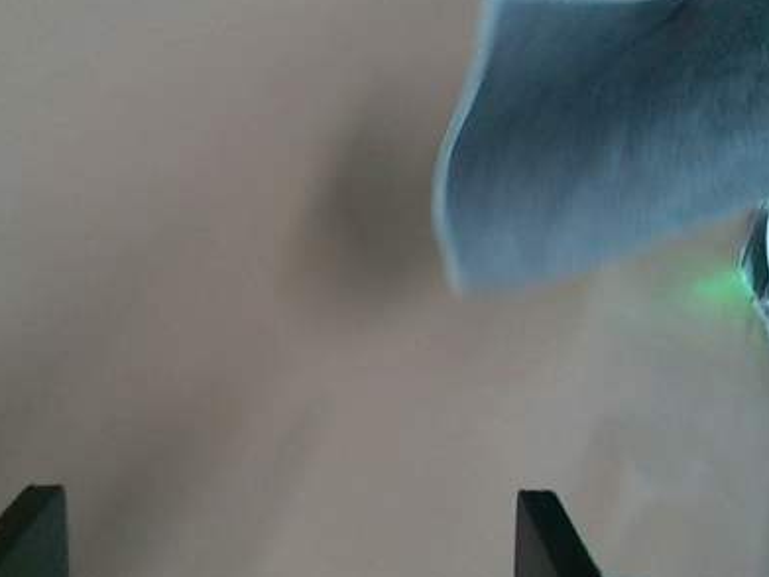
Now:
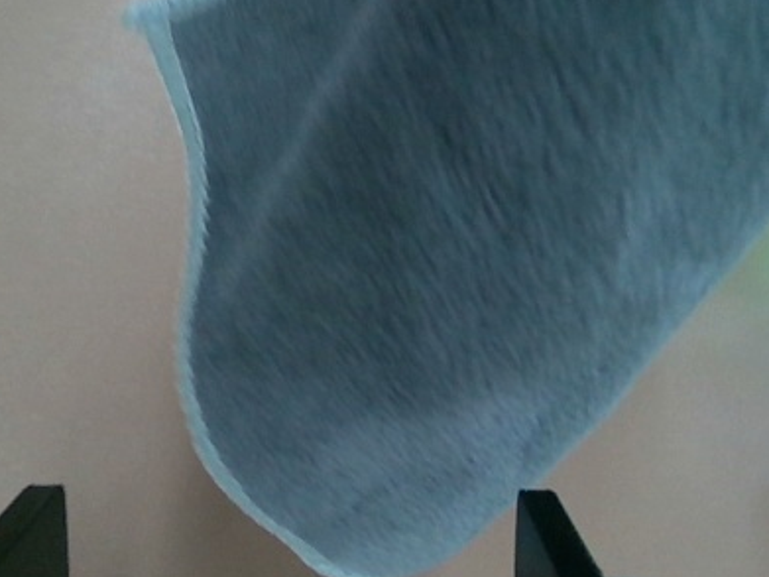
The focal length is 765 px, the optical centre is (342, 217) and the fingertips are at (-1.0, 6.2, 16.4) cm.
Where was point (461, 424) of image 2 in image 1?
[559, 235]
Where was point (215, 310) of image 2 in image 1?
[470, 139]
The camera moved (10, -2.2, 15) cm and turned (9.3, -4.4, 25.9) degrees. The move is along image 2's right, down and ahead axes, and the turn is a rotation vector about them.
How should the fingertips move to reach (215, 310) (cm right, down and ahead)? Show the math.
Match in image 1: (470, 139)
Lens distortion: small
Without the rotation = (470, 139) rotated by (-9.3, 4.4, -25.9) degrees = (508, 198)
Shift in x = 508 - 215 = 293 px
Pixels from centre = 508 - 342 = 166 px
Depth = (focal length · move right - pixels from centre · move ahead) / shift = (765 · 10 - 166 · 15) / 293 = (7650 - 2490) / 293 = 5160 / 293 = 17.6 cm
Right of the camera = (x - centre x) · depth / focal length = (215 - 342) · 17.6 / 765 = -2.9 cm
Down from the camera = (y - centre y) · depth / focal length = (310 - 217) · 17.6 / 765 = 2.1 cm
From the fingertips = (right, down, depth) - fingertips = (-2.9, 2.1, 17.6) - (-1.0, 6.2, 16.4) = (-1.9, -4.1, 1.2) cm
Between the fingers? no
